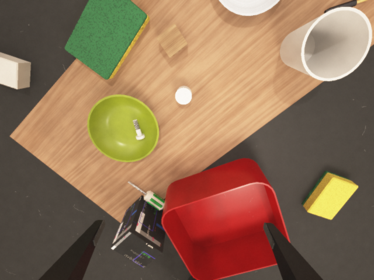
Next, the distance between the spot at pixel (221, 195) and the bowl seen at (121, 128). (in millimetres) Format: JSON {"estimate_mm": 236}
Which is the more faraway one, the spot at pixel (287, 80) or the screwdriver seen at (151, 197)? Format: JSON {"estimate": "screwdriver seen at (151, 197)"}
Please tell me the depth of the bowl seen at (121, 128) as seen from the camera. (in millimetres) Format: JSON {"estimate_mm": 365}
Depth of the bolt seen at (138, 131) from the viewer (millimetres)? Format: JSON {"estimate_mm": 352}
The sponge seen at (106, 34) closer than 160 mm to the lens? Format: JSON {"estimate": false}
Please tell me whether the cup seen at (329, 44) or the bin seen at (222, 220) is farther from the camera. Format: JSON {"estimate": "bin"}
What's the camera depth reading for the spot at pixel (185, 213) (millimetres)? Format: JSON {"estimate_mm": 436}
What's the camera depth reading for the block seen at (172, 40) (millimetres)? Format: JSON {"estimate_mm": 286}
